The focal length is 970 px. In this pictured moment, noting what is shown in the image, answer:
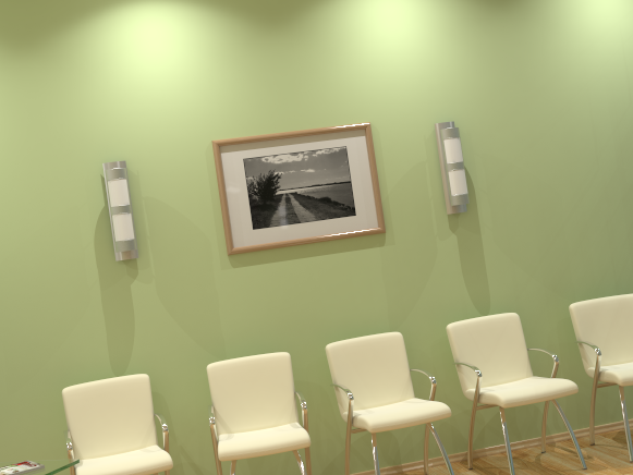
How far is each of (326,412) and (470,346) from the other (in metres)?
0.96

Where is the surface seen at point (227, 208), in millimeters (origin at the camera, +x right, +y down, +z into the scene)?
(-538, -174, 5813)

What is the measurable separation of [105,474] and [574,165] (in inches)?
138

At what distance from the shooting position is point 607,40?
251 inches

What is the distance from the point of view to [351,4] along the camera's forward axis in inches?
237

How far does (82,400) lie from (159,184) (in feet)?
4.34

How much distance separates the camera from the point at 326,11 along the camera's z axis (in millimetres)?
5988

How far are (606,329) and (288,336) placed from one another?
199 cm

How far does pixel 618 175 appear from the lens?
638 centimetres

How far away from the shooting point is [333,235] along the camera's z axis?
5.94m

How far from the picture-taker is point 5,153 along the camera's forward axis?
557 centimetres

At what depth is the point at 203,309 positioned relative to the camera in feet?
19.0

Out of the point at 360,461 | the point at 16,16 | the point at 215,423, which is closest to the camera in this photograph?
the point at 215,423

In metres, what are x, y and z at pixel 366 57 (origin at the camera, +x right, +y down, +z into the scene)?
(0.31, -1.13, 6.03)

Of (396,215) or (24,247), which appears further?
(396,215)

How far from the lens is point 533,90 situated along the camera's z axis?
626 cm

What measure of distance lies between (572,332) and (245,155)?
7.89 feet

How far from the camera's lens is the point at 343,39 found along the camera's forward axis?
6009 millimetres

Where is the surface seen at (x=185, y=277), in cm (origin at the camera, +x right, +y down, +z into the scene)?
(-78, 24, 577)

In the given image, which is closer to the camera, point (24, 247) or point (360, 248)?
point (24, 247)

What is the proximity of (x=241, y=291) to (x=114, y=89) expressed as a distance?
1.42 m

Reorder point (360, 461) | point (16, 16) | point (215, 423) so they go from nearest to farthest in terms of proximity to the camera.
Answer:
point (215, 423), point (16, 16), point (360, 461)

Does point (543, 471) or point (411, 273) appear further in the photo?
point (411, 273)
